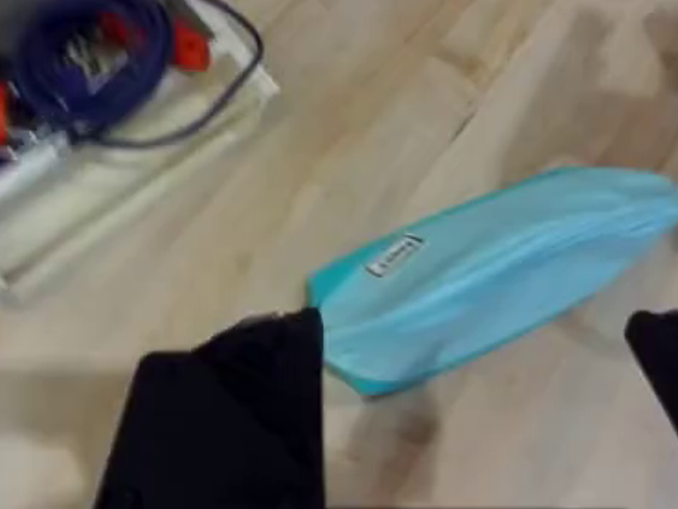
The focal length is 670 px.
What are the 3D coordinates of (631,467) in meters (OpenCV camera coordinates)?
(0.181, 0.132, 0.415)

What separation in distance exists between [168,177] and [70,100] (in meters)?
0.068

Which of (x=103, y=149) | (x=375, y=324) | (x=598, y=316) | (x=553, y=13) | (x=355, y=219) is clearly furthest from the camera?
(x=553, y=13)

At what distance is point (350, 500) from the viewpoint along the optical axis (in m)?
0.362

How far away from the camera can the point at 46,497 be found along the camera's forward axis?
1.051ft

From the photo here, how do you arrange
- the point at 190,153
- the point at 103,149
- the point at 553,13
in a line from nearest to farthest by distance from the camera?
the point at 103,149, the point at 190,153, the point at 553,13

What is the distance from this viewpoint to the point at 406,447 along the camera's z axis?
1.242ft

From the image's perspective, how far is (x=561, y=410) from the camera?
1.354 feet

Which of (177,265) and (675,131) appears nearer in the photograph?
(177,265)

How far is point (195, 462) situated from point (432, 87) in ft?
1.249

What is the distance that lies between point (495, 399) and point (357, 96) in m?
0.208

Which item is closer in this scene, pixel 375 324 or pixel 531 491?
pixel 375 324

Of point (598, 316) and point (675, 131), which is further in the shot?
point (675, 131)

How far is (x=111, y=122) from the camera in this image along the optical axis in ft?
1.075

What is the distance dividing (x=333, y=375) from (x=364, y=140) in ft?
0.492

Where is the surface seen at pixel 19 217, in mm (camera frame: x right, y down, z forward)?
(-165, -19, 343)

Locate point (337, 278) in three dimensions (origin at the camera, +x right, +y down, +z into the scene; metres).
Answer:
(-0.001, 0.013, 0.364)

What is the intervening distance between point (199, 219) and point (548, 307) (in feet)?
0.670

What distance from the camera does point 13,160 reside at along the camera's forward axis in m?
0.327

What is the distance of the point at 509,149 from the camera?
1.497 feet

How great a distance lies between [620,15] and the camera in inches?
20.53

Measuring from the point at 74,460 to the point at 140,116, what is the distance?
0.177 m

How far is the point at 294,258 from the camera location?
390mm
